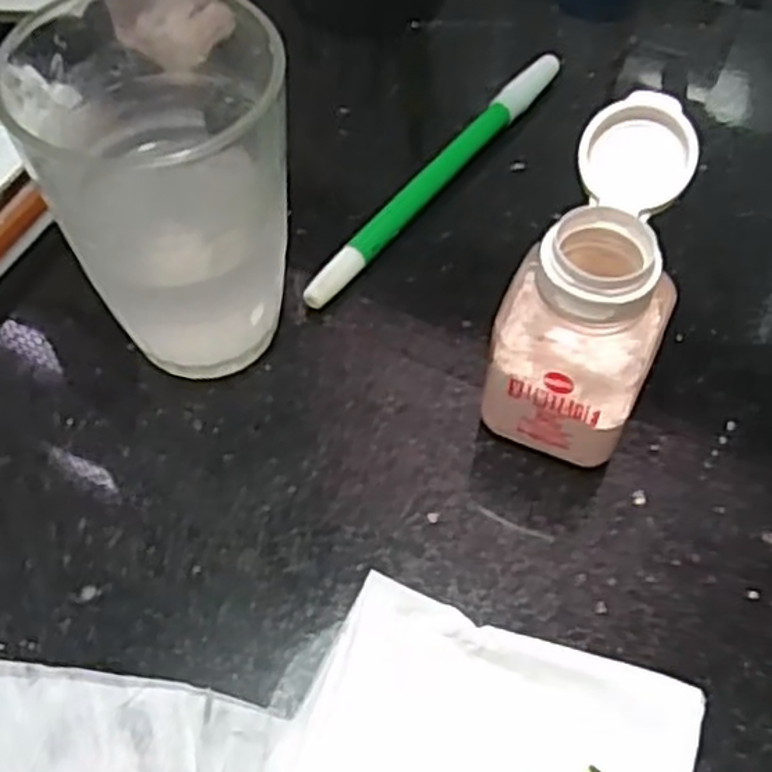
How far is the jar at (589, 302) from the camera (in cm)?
24.9
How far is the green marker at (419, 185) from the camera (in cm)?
31.8
